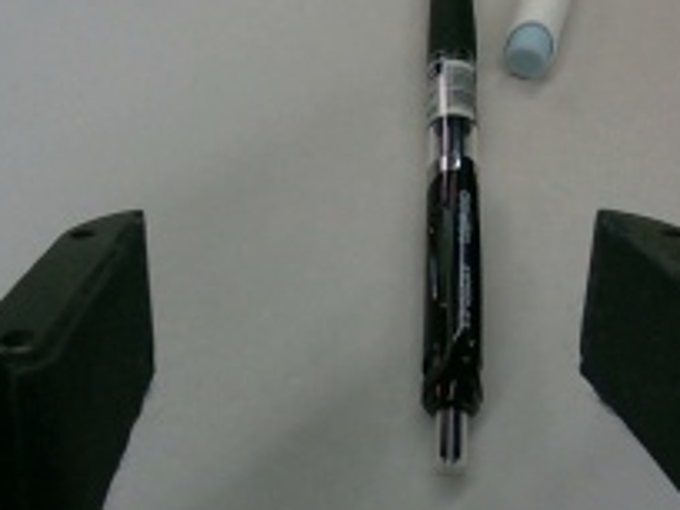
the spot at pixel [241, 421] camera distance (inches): 6
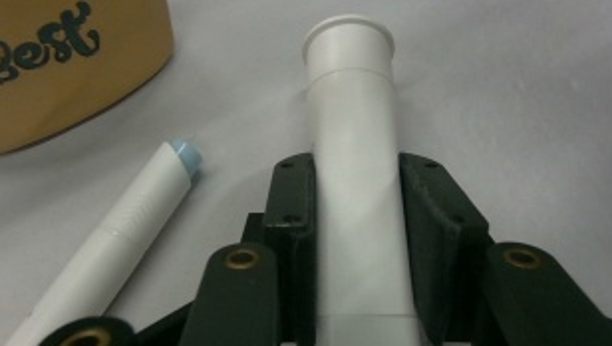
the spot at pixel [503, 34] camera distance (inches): 6
